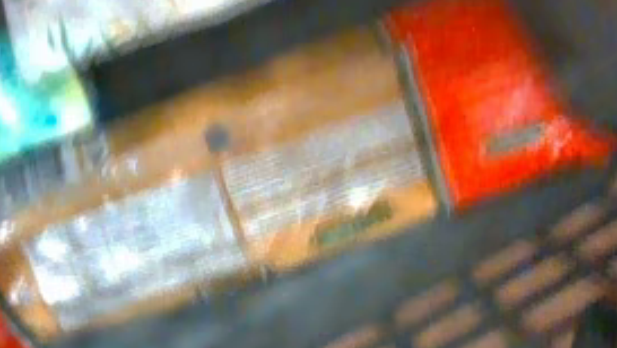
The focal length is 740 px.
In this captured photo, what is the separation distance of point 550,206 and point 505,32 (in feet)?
0.249

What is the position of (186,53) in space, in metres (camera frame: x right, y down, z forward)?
(-0.054, -0.053, 0.314)

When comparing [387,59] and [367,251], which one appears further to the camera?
[367,251]

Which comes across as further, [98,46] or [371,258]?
[371,258]

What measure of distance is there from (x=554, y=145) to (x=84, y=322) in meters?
0.200

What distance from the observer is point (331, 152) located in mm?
295

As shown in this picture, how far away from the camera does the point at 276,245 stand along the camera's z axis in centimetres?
30.1

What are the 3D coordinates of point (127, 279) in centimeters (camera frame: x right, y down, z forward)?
(-7.4, 4.2, 29.7)

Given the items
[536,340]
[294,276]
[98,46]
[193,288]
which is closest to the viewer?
[536,340]

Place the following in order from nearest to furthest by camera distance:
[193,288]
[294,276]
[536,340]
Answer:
1. [536,340]
2. [193,288]
3. [294,276]

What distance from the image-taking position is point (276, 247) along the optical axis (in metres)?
0.301

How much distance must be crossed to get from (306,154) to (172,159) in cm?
5.4

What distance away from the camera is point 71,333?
0.306 metres

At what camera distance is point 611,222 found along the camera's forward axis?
301 millimetres

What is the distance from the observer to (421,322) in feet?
1.001

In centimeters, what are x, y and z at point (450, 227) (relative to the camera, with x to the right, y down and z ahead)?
(6.0, 2.2, 33.4)

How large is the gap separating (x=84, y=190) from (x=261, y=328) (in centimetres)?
10.0

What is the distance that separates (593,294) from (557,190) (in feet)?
0.223

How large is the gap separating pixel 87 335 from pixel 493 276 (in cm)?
17.3

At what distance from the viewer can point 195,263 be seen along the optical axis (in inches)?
11.78

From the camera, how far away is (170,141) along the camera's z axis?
0.297m

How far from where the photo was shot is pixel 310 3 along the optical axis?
0.319 metres

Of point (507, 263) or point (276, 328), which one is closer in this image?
point (507, 263)
